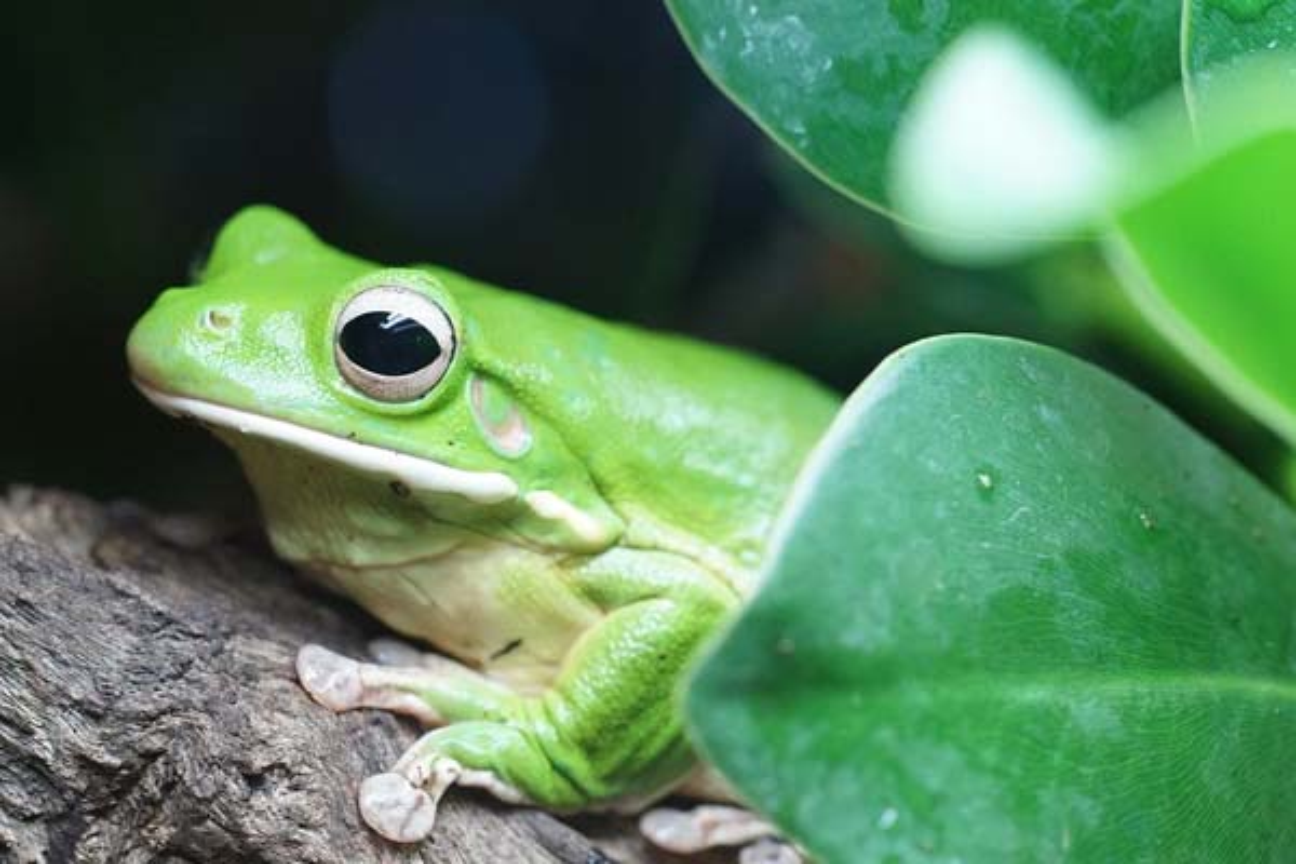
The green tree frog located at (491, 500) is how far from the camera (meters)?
Around 0.183 m.
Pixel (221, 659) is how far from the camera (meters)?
Around 0.169 m.
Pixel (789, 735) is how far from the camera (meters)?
Around 0.131 m.
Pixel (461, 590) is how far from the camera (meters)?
Around 0.188 m.
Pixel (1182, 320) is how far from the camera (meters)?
Around 0.129 m.
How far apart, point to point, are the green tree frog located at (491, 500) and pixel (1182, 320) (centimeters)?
The distance is about 6.9 cm.
